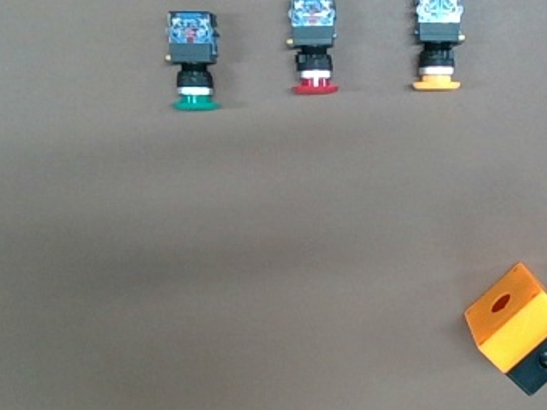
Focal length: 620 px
Along the camera's viewing axis, pixel (345, 332) is 582 millimeters out.
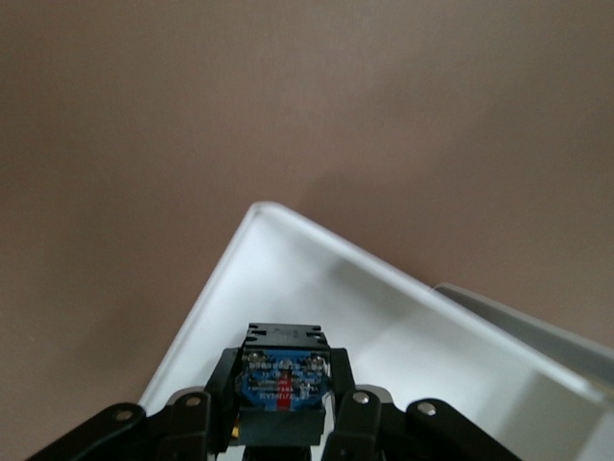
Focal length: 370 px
Along the camera's viewing axis, pixel (368, 443) is 89 millimeters out.
